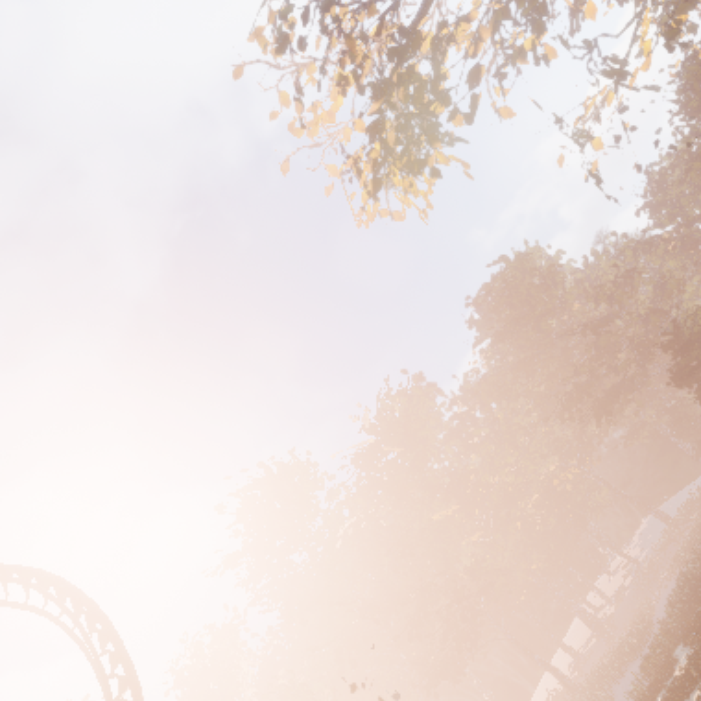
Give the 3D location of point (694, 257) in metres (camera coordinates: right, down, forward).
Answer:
(31.62, -8.87, 56.23)

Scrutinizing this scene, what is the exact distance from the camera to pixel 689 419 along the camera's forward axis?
2380 inches

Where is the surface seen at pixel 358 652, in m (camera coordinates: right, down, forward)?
(0.62, 30.05, 61.91)

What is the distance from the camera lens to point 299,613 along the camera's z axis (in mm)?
60888

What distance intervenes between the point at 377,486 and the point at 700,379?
1576 inches

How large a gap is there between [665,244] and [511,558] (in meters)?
34.7

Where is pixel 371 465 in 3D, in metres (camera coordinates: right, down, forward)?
(2.28, 13.22, 70.69)

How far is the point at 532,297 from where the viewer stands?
58.3 meters

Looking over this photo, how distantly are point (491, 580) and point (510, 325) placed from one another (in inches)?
997

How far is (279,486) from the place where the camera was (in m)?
73.8

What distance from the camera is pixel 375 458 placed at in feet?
236

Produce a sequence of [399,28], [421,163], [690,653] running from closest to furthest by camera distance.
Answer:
1. [399,28]
2. [421,163]
3. [690,653]

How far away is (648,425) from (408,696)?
4732 centimetres

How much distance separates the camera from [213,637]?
59860mm

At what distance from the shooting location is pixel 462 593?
57.2 meters

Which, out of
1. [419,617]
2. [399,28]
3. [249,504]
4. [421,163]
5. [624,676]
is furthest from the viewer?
[249,504]

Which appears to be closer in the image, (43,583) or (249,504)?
(43,583)

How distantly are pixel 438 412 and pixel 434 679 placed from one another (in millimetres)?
31831

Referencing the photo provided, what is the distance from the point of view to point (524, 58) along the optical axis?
2549cm

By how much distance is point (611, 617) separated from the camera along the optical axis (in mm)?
80645

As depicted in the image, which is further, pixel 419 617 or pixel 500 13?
pixel 419 617

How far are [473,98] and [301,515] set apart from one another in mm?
55701

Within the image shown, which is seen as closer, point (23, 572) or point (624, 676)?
point (23, 572)
